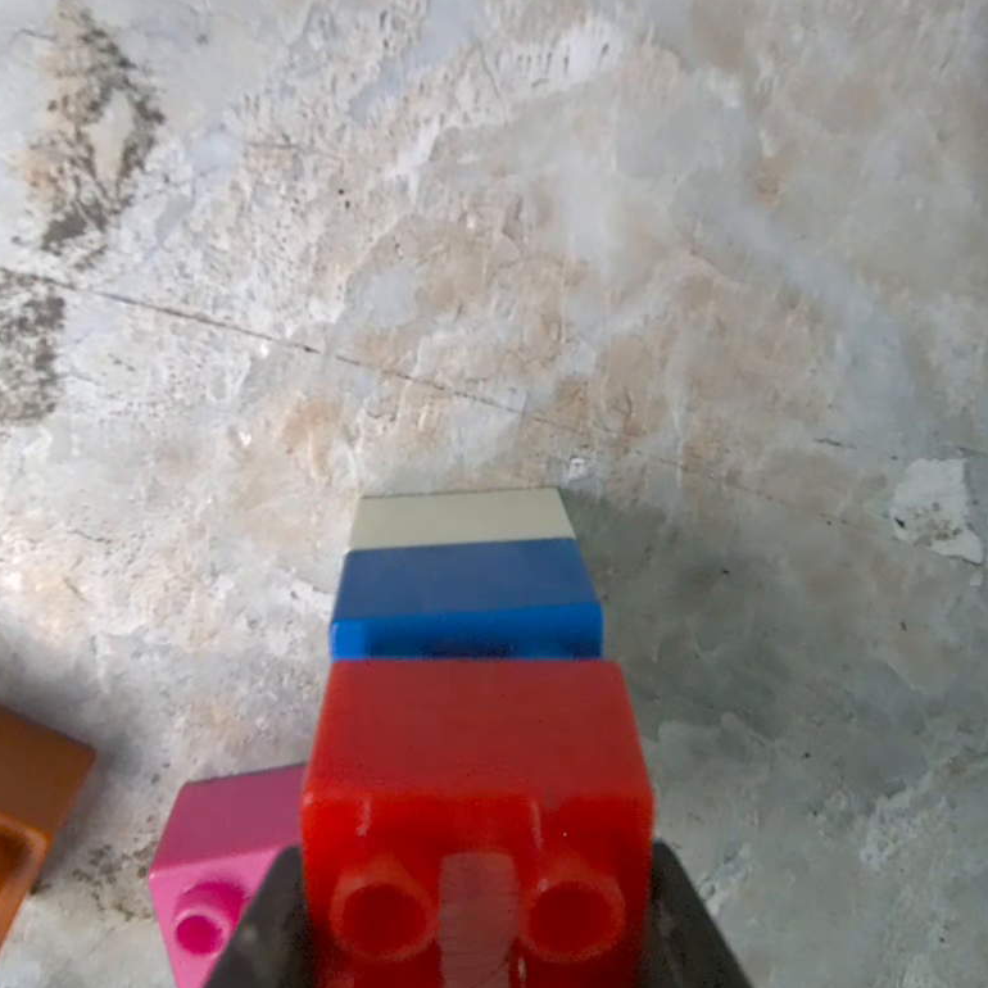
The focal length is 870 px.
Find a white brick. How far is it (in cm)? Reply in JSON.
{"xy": [463, 517], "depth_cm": 12.5}
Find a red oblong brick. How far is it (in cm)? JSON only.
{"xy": [479, 783], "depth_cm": 7.5}
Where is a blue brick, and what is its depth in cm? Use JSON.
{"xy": [463, 597], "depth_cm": 10.4}
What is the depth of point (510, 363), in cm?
12.9
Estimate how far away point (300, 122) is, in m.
0.120
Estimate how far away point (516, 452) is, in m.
0.133
